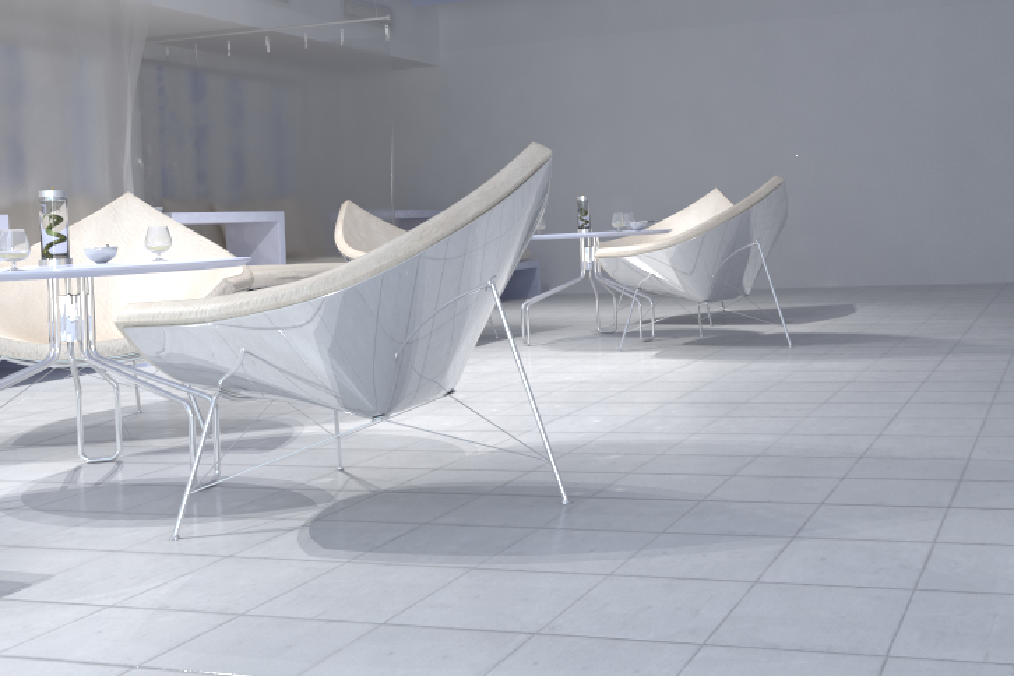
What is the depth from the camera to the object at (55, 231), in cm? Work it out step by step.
Opposite edges: (53, 188), (56, 265)
Physical span parallel to the image plane ≈ 18.4 cm
Apparent span = sqrt((56 - 53)^2 + (265 - 188)^2) = 77 px
Focal length ≈ 1240 px
Depth = focal length * physical span / apparent span = 1240 * 18.4 / 77 = 296.3 cm
